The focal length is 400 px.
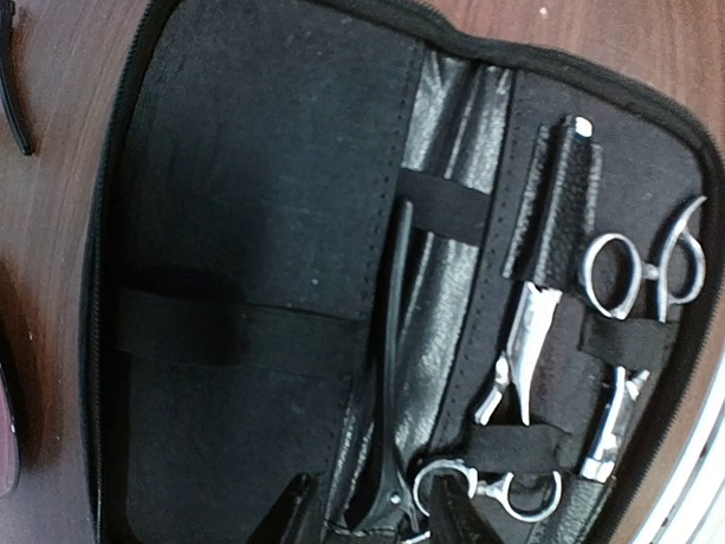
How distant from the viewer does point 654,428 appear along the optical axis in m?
0.115

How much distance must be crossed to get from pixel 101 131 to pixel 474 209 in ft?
0.509

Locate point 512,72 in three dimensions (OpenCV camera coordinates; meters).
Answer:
(0.051, -0.068, 0.118)

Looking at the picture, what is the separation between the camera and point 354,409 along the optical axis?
128 mm

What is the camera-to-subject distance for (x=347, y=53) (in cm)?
11.1

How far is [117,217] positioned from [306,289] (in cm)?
6.0

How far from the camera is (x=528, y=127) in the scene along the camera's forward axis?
0.386 feet

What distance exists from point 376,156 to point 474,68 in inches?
1.85

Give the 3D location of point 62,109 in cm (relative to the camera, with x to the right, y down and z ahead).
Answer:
(-14.2, -7.8, 14.2)

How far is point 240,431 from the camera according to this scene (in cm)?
11.8

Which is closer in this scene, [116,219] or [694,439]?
[116,219]

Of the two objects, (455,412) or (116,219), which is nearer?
(116,219)

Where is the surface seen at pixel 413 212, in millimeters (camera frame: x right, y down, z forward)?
(16, -19, 122)

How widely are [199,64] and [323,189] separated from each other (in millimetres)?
55

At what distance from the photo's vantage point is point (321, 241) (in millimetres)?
119

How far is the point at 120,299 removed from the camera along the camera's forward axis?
9.5 centimetres

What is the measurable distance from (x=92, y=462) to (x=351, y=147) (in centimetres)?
13.3

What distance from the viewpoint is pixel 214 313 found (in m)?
0.105

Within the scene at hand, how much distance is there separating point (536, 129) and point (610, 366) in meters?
0.085

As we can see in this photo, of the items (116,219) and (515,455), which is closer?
(116,219)

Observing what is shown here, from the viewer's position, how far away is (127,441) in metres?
0.105
